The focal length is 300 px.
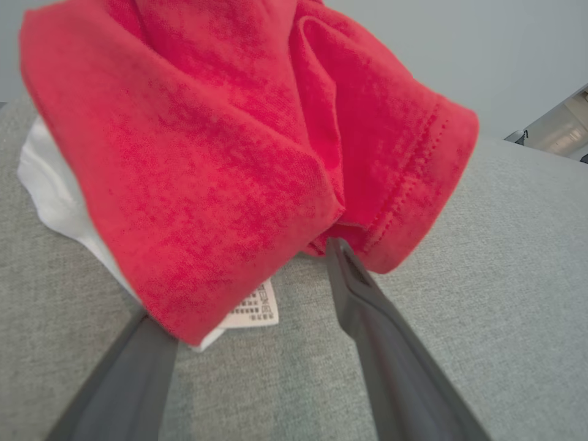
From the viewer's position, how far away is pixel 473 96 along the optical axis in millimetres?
750

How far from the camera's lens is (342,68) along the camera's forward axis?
10.8 centimetres

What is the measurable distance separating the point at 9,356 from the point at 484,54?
2.684 ft

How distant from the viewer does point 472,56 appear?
628mm

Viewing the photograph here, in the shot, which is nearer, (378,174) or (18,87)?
(378,174)

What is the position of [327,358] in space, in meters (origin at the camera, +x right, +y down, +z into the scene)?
(0.013, 0.055, 0.121)

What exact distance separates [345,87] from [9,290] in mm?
146

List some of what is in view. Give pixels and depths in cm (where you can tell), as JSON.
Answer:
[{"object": "red-and-white garment", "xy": [232, 154]}, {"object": "large grey fabric seat", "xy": [476, 307], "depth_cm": 18.2}]

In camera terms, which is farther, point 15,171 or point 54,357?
point 15,171

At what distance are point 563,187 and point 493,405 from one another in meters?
0.37

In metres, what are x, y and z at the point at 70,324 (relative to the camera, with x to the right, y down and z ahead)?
(-0.080, 0.038, 0.097)

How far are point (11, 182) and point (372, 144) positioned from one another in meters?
0.16

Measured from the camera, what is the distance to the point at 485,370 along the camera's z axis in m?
0.16

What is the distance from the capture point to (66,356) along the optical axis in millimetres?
93

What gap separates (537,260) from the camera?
250mm

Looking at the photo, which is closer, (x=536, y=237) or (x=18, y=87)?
(x=536, y=237)

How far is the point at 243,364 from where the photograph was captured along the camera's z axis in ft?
0.36

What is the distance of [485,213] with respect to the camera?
0.25 m
